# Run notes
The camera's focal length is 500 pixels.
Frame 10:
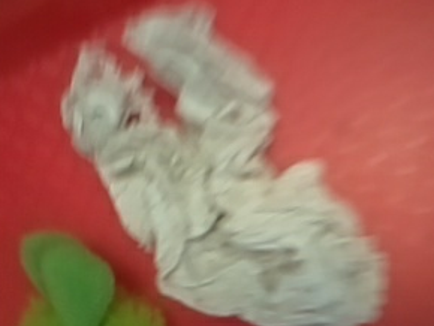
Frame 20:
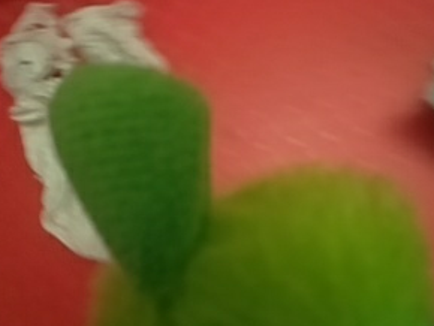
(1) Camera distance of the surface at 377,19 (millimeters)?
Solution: 160 mm
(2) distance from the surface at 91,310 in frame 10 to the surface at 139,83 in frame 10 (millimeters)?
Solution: 63 mm
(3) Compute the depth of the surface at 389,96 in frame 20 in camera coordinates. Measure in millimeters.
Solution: 159 mm
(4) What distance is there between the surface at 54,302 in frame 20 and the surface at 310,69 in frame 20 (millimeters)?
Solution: 114 mm
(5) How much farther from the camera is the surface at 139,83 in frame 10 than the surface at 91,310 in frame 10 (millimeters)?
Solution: 26 mm
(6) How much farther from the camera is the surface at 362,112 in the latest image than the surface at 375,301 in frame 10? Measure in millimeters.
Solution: 37 mm
